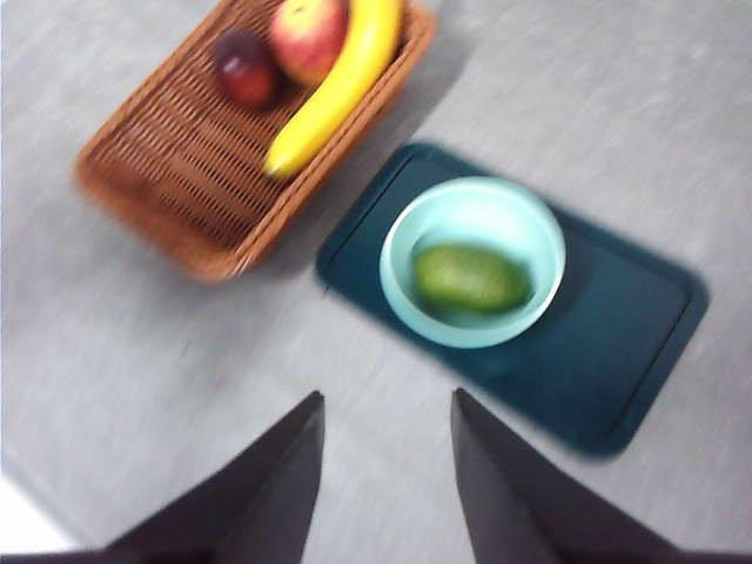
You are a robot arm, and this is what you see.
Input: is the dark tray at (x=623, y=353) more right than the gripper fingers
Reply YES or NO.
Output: YES
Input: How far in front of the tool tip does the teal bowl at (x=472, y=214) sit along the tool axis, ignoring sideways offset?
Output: 0.275 m or so.
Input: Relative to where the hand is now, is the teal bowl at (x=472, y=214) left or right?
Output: Right, no doubt.
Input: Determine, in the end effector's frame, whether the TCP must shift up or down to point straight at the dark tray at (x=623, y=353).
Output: Shift down.
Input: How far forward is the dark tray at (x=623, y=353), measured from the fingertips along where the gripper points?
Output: The dark tray at (x=623, y=353) is 0.227 m ahead.
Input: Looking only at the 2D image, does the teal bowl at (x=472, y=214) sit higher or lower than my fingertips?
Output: The teal bowl at (x=472, y=214) is higher in the 2D image.
